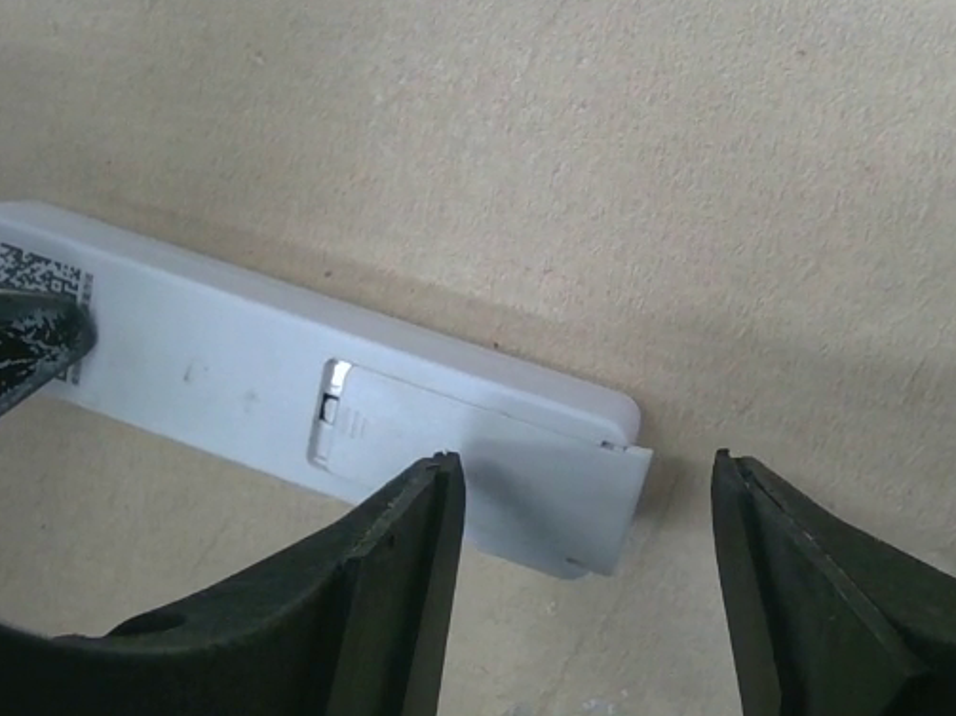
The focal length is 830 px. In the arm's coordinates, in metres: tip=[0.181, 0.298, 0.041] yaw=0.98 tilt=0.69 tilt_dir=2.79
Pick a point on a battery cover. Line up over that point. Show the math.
Battery cover: pixel (538, 494)
Going straight down, the gripper lands at: (596, 458)
Offset right in the picture ≈ -0.012 m
Offset up in the picture ≈ -0.008 m
Picture right, in the arm's axes = (cos(yaw), sin(yaw)) = (cos(0.98), sin(0.98)) = (0.557, 0.830)
Picture up, in the arm's axes = (-sin(yaw), cos(yaw)) = (-0.830, 0.557)
Move = offset right * picture right + offset up * picture up = -0.012 * (0.557, 0.830) + (-0.008) * (-0.830, 0.557) = (0.000, -0.014) m
New position = tip + move = (0.181, 0.298) + (0.000, -0.014) = (0.181, 0.284) m
Distance to move = sqrt(0.000^2 + (-0.014)^2) = 0.014 m
Already lined up (within 0.02 m)? 0.014 < 0.02, so yes
